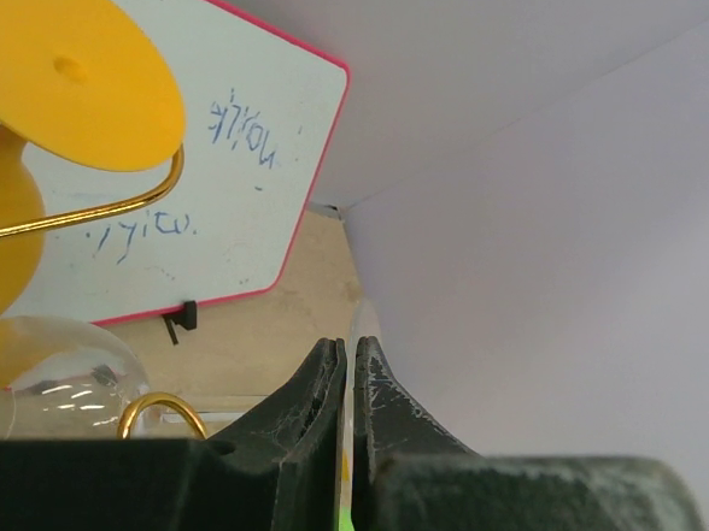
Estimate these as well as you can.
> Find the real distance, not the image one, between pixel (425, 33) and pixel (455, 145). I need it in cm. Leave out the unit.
31
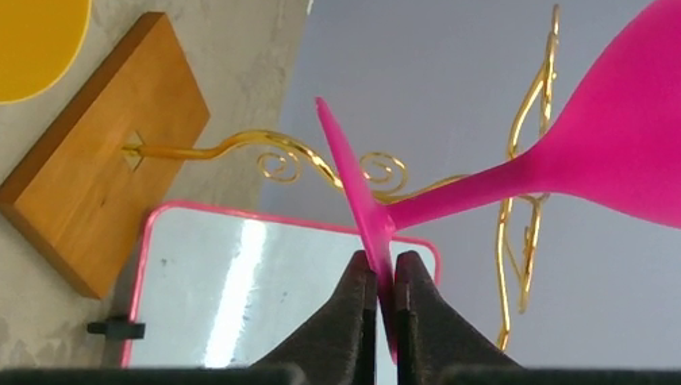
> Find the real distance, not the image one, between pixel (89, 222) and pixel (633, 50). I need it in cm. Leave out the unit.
40
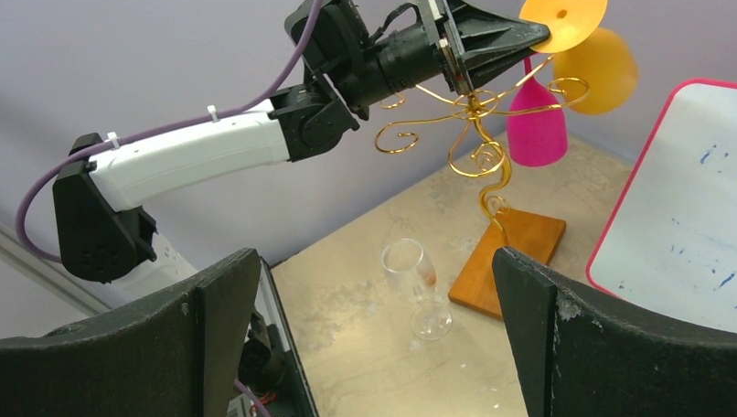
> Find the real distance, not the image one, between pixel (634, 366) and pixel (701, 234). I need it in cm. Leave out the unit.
54
